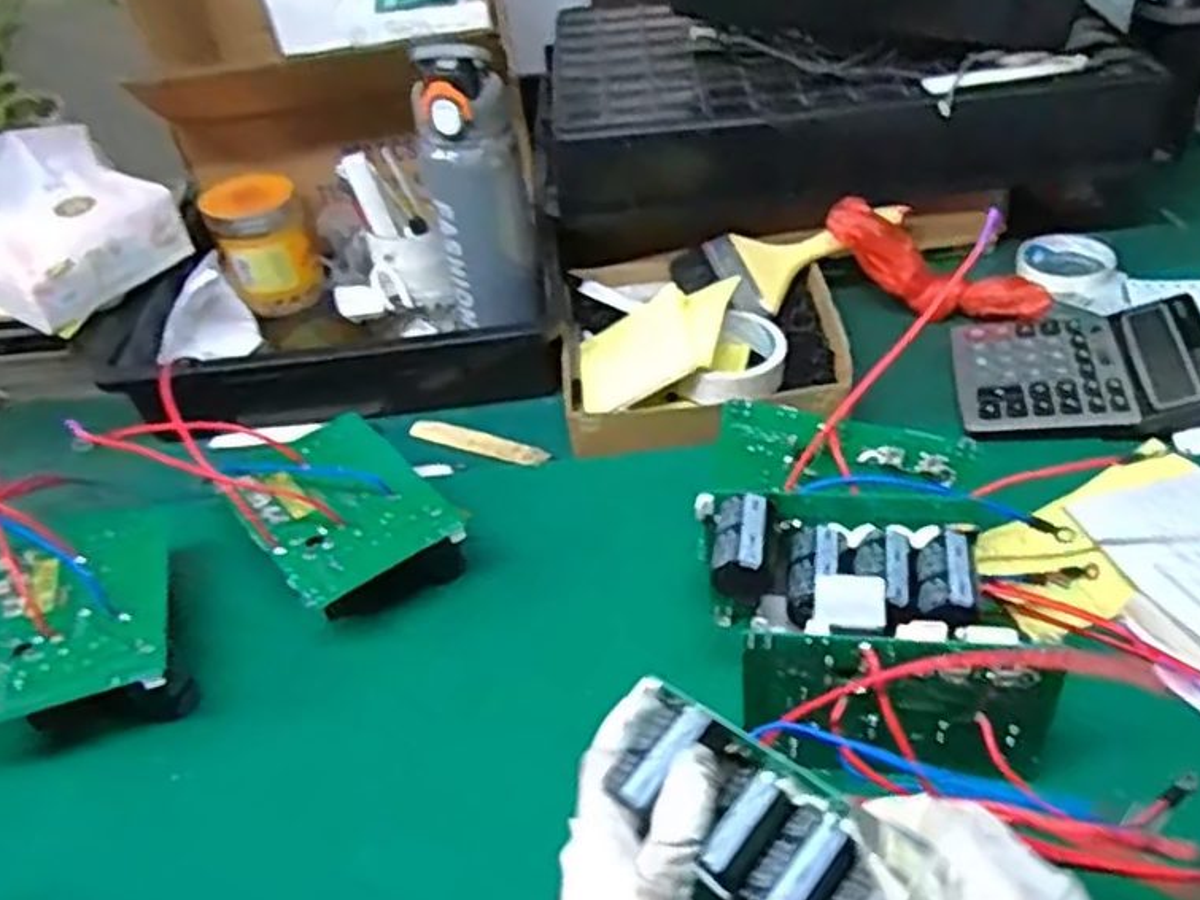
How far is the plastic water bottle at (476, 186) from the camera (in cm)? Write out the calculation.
Edges: (451, 41), (498, 329)
Real size ≈ 22.6 cm
Size in the image = √((498 − 451)² + (329 − 41)²) = 292 px
Focal length ≈ 1000 px
Distance from the camera = focal length × real size ÷ size in the image = 1000 × 22.6 ÷ 292 = 77.4 cm
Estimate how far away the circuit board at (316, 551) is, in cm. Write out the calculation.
Edges: (262, 550), (431, 482)
Real size ≈ 12.4 cm
Size in the image = √((431 − 262)² + (550 − 482)²) = 182 px
Distance from the camera = focal length × real size ÷ size in the image = 1000 × 12.4 ÷ 182 = 68.1 cm
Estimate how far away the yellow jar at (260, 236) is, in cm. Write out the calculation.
Edges: (237, 175), (293, 315)
Real size ≈ 14.1 cm
Size in the image = √((293 − 237)² + (315 − 175)²) = 151 px
Distance from the camera = focal length × real size ÷ size in the image = 1000 × 14.1 ÷ 151 = 93.4 cm
